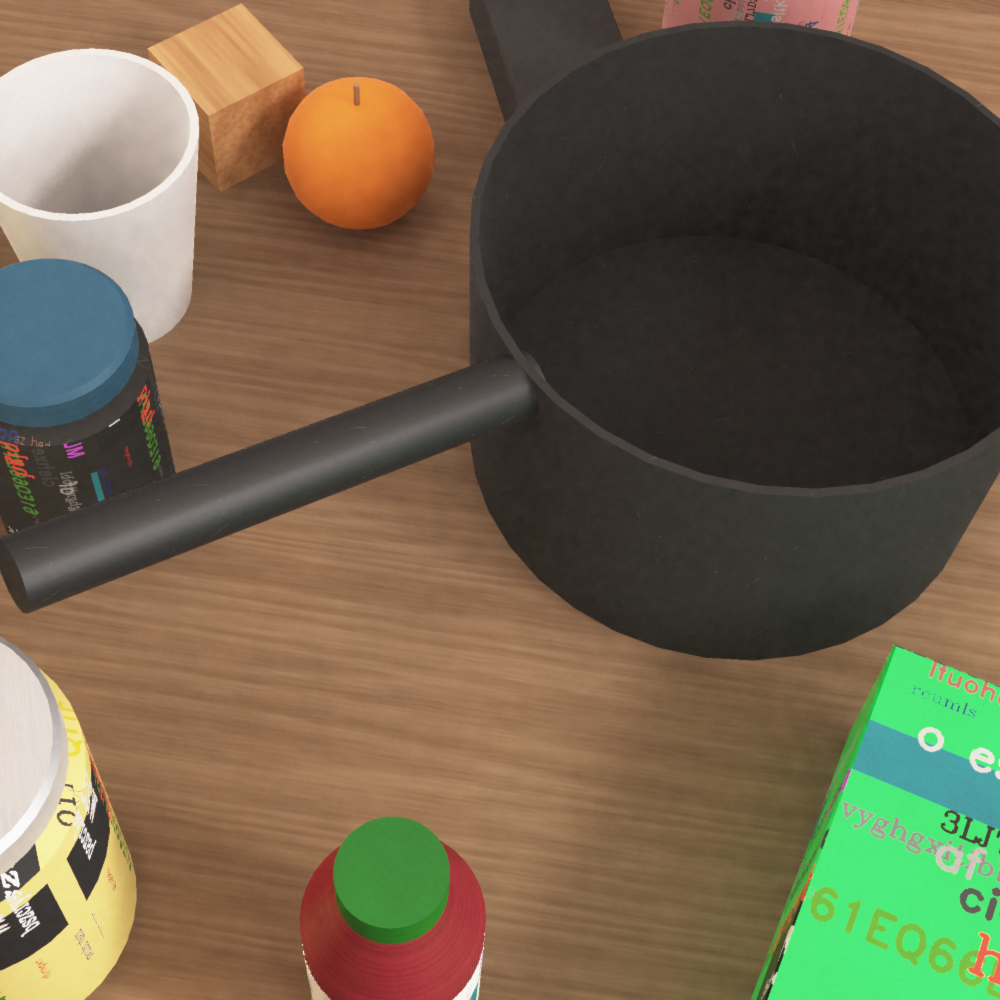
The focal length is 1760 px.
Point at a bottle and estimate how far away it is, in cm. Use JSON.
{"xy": [393, 918], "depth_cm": 44.8}
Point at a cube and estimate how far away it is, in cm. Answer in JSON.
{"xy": [235, 92], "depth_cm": 69.6}
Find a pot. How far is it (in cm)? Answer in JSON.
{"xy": [698, 330], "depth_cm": 69.5}
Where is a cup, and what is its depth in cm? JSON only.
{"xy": [101, 161], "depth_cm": 67.8}
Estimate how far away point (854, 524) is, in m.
0.543
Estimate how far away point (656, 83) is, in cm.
64.2
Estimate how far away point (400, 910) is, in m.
0.449
